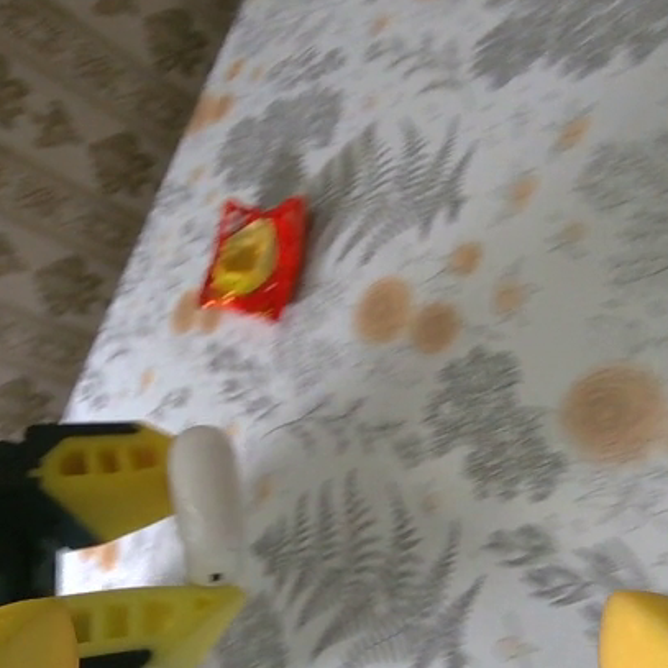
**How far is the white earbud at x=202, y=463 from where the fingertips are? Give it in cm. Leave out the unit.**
11.7

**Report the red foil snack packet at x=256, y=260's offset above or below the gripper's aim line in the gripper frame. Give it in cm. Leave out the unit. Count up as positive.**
-4.0

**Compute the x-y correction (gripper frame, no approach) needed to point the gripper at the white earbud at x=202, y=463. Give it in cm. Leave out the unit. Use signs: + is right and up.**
-4.0, -3.7

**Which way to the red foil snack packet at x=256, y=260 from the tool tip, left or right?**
left

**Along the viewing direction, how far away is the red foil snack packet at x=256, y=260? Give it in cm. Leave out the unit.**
44.6

